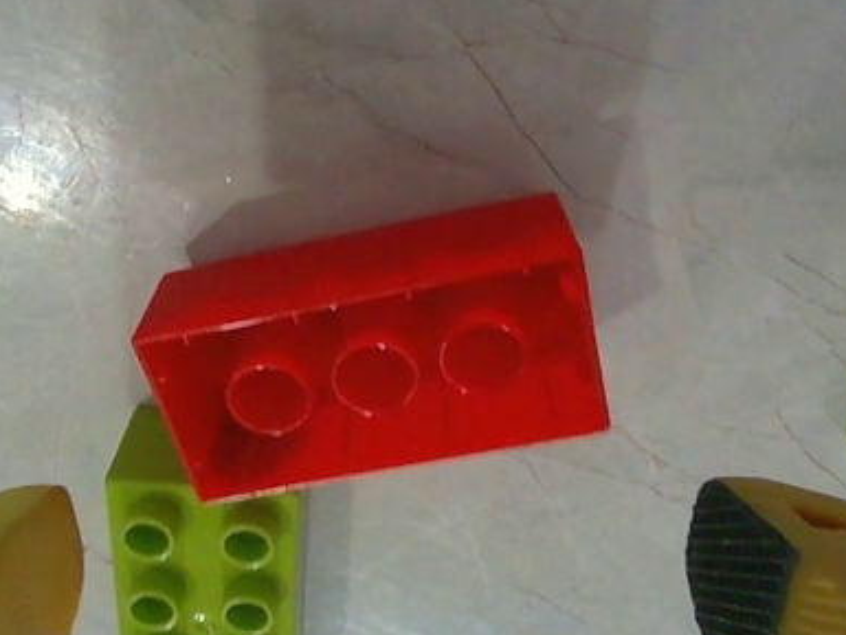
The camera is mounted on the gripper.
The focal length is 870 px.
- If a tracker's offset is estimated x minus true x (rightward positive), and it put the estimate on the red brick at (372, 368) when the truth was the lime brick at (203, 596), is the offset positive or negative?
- positive
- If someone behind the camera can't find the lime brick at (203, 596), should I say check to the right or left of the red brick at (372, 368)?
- left
